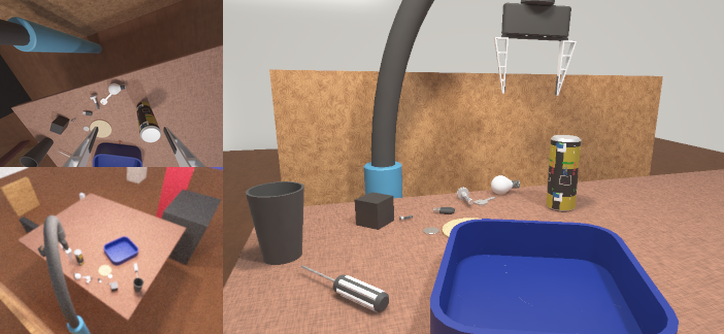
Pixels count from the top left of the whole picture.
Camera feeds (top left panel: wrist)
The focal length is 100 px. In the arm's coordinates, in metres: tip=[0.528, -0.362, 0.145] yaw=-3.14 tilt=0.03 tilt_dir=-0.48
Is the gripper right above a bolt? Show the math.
Bolt: pixel (95, 101)
Going straight down, the gripper lands at: (129, 86)
Error right in the picture ≈ -0.121 m
Error up in the picture ≈ -0.052 m
Picture right, in the arm's axes = (cos(yaw), sin(yaw)) = (cos(-3.14), sin(-3.14)) = (-1.000, -0.002)
Picture up, in the arm's axes = (-sin(yaw), cos(yaw)) = (0.002, -1.000)
Move = error right × picture right + error up × picture up = -0.121 × (-1.000, -0.002) + (-0.052) × (0.002, -1.000) = (0.121, 0.052) m
Goal = tip + move = (0.528, -0.362) + (0.121, 0.052) = (0.649, -0.310) m
Distance to move = √(0.121² + 0.052²) = 0.132 m
Lined up (within 0.02 m)? 0.132 ≥ 0.02, so no
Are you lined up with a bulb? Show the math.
Bulb: pixel (115, 88)
Going straight down, the gripper lands at: (129, 86)
Error right in the picture ≈ -0.043 m
Error up in the picture ≈ 0.004 m
Picture right, in the arm's axes = (cos(yaw), sin(yaw)) = (cos(-3.14), sin(-3.14)) = (-1.000, -0.002)
Picture up, in the arm's axes = (-sin(yaw), cos(yaw)) = (0.002, -1.000)
Move = error right × picture right + error up × picture up = -0.043 × (-1.000, -0.002) + 0.004 × (0.002, -1.000) = (0.043, -0.004) m
Goal = tip + move = (0.528, -0.362) + (0.043, -0.004) = (0.571, -0.366) m
Distance to move = √(0.043² + (-0.004)²) = 0.043 m
Lined up (within 0.02 m)? 0.043 ≥ 0.02, so no
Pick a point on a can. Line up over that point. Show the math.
Can: pixel (147, 123)
Going straight down, the gripper lands at: (129, 86)
Error right in the picture ≈ 0.045 m
Error up in the picture ≈ -0.058 m
Picture right, in the arm's axes = (cos(yaw), sin(yaw)) = (cos(-3.14), sin(-3.14)) = (-1.000, -0.002)
Picture up, in the arm's axes = (-sin(yaw), cos(yaw)) = (0.002, -1.000)
Move = error right × picture right + error up × picture up = 0.045 × (-1.000, -0.002) + (-0.058) × (0.002, -1.000) = (-0.045, 0.058) m
Goal = tip + move = (0.528, -0.362) + (-0.045, 0.058) = (0.483, -0.304) m
Distance to move = √((-0.045)² + 0.058²) = 0.073 m
Lined up before the move (within 0.02 m)? 0.073 ≥ 0.02, so no
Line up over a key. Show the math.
Key: pixel (105, 100)
Going straight down, the gripper lands at: (129, 86)
Error right in the picture ≈ -0.089 m
Error up in the picture ≈ -0.054 m
Picture right, in the arm's axes = (cos(yaw), sin(yaw)) = (cos(-3.14), sin(-3.14)) = (-1.000, -0.002)
Picture up, in the arm's axes = (-sin(yaw), cos(yaw)) = (0.002, -1.000)
Move = error right × picture right + error up × picture up = -0.089 × (-1.000, -0.002) + (-0.054) × (0.002, -1.000) = (0.089, 0.054) m
Goal = tip + move = (0.528, -0.362) + (0.089, 0.054) = (0.617, -0.308) m
Distance to move = √(0.089² + 0.054²) = 0.104 m
Lined up before the move (within 0.02 m)? 0.104 ≥ 0.02, so no
